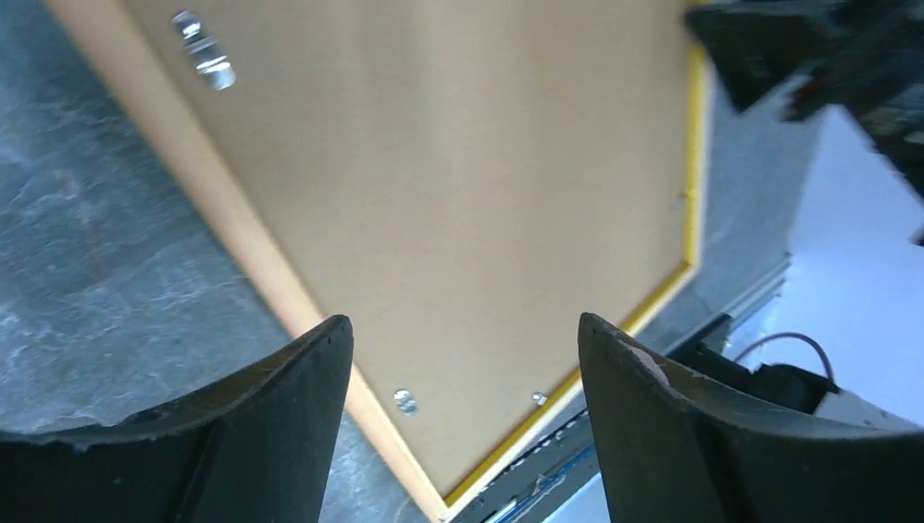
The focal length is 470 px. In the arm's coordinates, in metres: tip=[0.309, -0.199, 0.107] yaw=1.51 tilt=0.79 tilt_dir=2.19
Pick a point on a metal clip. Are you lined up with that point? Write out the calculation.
Metal clip: at (209, 60)
Spot straight below the gripper: (334, 237)
Gap right in the picture: about -0.038 m
Gap up in the picture: about 0.076 m
Picture right, in the arm's axes = (cos(yaw), sin(yaw)) = (cos(1.51), sin(1.51)) = (0.061, 0.998)
Picture up, in the arm's axes = (-sin(yaw), cos(yaw)) = (-0.998, 0.061)
Move = gap right * picture right + gap up * picture up = -0.038 * (0.061, 0.998) + 0.076 * (-0.998, 0.061) = (-0.078, -0.033) m
Goal = tip + move = (0.309, -0.199) + (-0.078, -0.033) = (0.231, -0.232) m
Distance to move = sqrt((-0.078)^2 + (-0.033)^2) = 0.085 m
Lined up (within 0.02 m)? 0.085 >= 0.02, so no
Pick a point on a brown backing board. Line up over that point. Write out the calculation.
Brown backing board: at (444, 138)
Spot straight below the gripper: (334, 237)
Gap right in the picture: about 0.063 m
Gap up in the picture: about 0.038 m
Picture right, in the arm's axes = (cos(yaw), sin(yaw)) = (cos(1.51), sin(1.51)) = (0.061, 0.998)
Picture up, in the arm's axes = (-sin(yaw), cos(yaw)) = (-0.998, 0.061)
Move = gap right * picture right + gap up * picture up = 0.063 * (0.061, 0.998) + 0.038 * (-0.998, 0.061) = (-0.034, 0.065) m
Goal = tip + move = (0.309, -0.199) + (-0.034, 0.065) = (0.275, -0.134) m
Distance to move = sqrt((-0.034)^2 + 0.065^2) = 0.073 m
Lined up before moving (within 0.02 m)? 0.073 >= 0.02, so no
